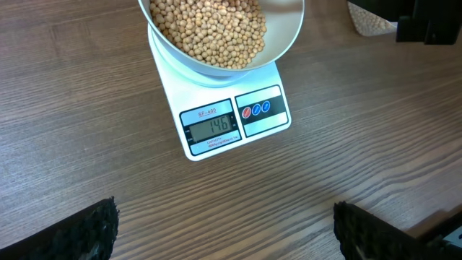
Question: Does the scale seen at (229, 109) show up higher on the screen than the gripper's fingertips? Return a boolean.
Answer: true

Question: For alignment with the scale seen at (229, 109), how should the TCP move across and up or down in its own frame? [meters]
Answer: 0.003m left and 0.035m down

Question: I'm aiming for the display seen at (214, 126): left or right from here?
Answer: left

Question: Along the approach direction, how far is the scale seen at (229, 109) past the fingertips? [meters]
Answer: 0.208m

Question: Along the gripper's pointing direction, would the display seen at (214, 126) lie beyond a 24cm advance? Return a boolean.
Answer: false

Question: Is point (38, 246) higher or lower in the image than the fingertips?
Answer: lower

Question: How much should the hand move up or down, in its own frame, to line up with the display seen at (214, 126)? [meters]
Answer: 0.052m down

